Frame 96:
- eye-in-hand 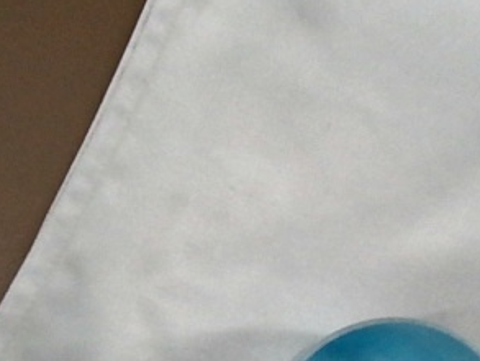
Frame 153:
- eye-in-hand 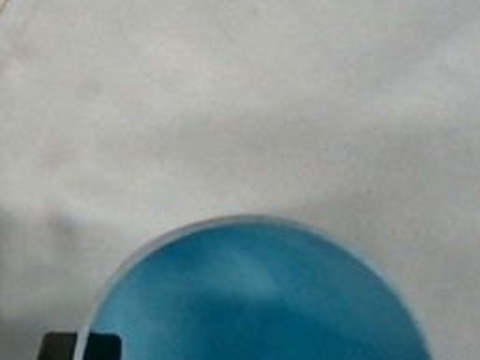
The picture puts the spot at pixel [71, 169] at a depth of 263 mm.
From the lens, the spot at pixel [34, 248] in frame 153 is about 257 mm away.
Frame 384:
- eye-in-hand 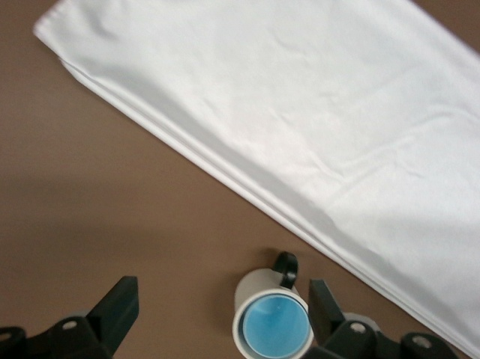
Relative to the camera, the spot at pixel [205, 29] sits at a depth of 388 mm.
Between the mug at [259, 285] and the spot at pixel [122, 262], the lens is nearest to the mug at [259, 285].
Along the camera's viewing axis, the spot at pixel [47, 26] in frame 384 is 355 mm out.
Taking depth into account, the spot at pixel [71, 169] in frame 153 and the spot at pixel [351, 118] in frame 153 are 110 mm apart.
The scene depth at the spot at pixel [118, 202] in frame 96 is 262 mm.
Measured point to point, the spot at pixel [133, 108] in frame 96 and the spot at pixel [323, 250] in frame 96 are 98 mm apart.
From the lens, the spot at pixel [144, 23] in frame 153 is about 270 mm away.
